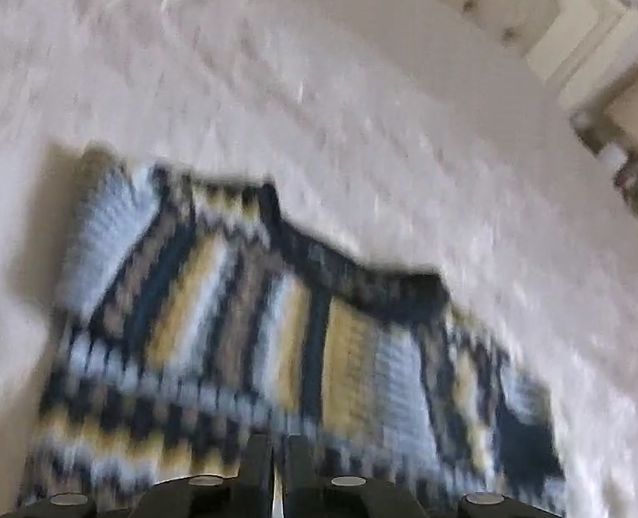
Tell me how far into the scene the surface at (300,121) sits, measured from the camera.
66.7 centimetres
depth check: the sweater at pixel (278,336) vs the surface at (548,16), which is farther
The surface at (548,16)
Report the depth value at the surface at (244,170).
53.6 centimetres
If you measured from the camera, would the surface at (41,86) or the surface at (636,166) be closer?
The surface at (41,86)
